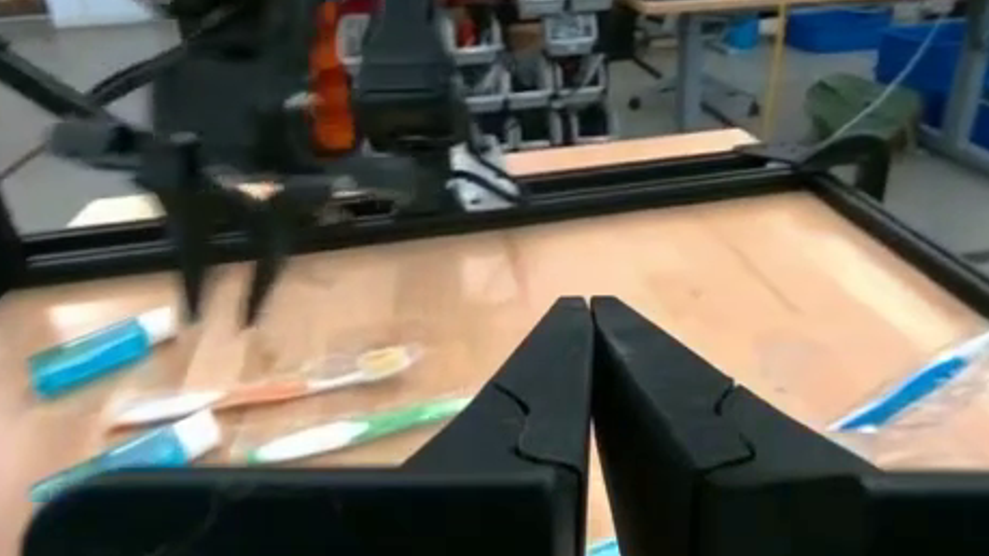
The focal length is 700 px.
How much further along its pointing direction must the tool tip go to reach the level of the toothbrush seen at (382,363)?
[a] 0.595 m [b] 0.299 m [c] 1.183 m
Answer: [b]
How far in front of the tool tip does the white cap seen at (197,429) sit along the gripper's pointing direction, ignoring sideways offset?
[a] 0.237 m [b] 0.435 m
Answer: [a]
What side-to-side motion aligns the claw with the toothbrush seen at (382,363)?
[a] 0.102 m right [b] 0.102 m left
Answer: [b]
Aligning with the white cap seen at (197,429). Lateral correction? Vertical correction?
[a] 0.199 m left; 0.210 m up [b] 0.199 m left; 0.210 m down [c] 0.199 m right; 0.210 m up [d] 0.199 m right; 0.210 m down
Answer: [b]
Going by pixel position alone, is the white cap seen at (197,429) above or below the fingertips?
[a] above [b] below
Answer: [b]
